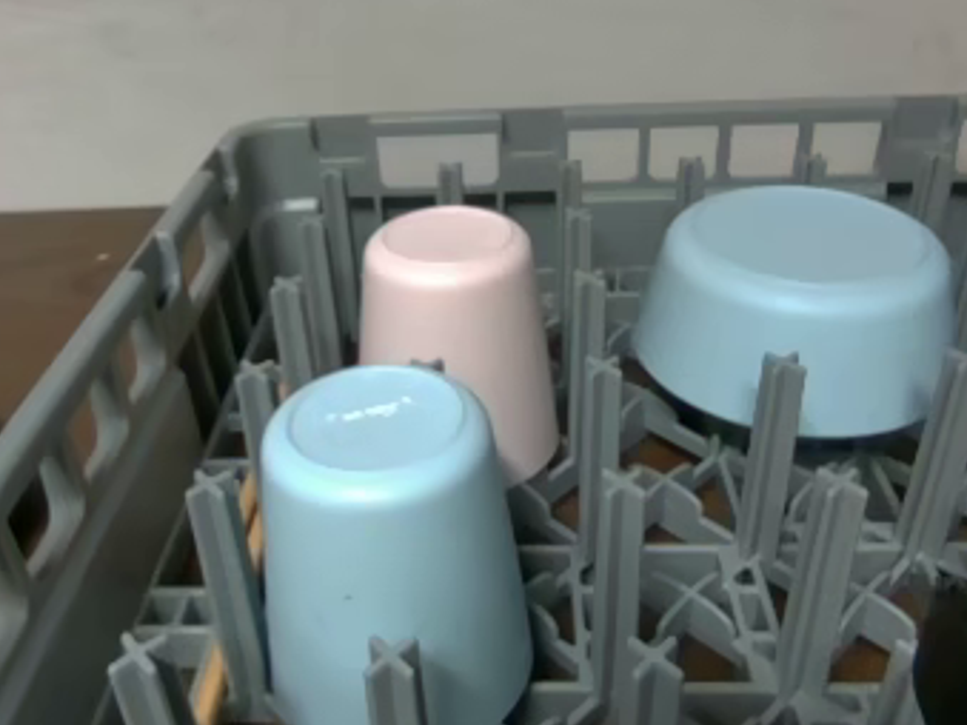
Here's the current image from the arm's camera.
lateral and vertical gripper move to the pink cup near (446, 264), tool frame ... left: 0.1 inches / down: 1.3 inches
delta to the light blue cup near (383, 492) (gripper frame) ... left: 0.6 inches / down: 1.9 inches / forward: 4.0 inches
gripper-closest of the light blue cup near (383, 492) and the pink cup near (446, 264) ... light blue cup
